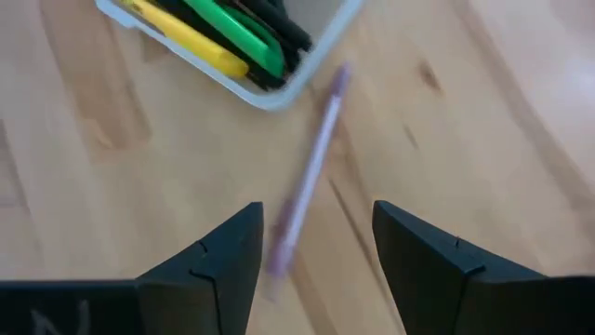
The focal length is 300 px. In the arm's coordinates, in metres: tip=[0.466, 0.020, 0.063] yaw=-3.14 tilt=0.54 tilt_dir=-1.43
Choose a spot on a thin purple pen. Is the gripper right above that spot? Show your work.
Thin purple pen: pixel (290, 223)
Going straight down, the gripper lands at: (324, 219)
Error right in the picture ≈ -0.020 m
Error up in the picture ≈ -0.003 m
Picture right, in the arm's axes = (cos(yaw), sin(yaw)) = (cos(-3.14), sin(-3.14)) = (-1.000, -0.002)
Picture up, in the arm's axes = (-sin(yaw), cos(yaw)) = (0.002, -1.000)
Move = error right · picture right + error up · picture up = -0.020 · (-1.000, -0.002) + (-0.003) · (0.002, -1.000) = (0.020, 0.003) m
Target = tip + move = (0.466, 0.020) + (0.020, 0.003) = (0.486, 0.023) m
Length of the move = √(0.020² + 0.003²) = 0.02022 m
Lined up (within 0.02 m)? 0.02022 ≥ 0.02, so no
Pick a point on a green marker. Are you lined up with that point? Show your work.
Green marker: pixel (265, 54)
Going straight down, the gripper lands at: (324, 219)
Error right in the picture ≈ -0.033 m
Error up in the picture ≈ 0.093 m
Picture right, in the arm's axes = (cos(yaw), sin(yaw)) = (cos(-3.14), sin(-3.14)) = (-1.000, -0.002)
Picture up, in the arm's axes = (-sin(yaw), cos(yaw)) = (0.002, -1.000)
Move = error right · picture right + error up · picture up = -0.033 · (-1.000, -0.002) + 0.093 · (0.002, -1.000) = (0.033, -0.093) m
Target = tip + move = (0.466, 0.020) + (0.033, -0.093) = (0.499, -0.073) m
Length of the move = √(0.033² + (-0.093)²) = 0.099 m
Lined up (within 0.02 m)? 0.099 ≥ 0.02, so no
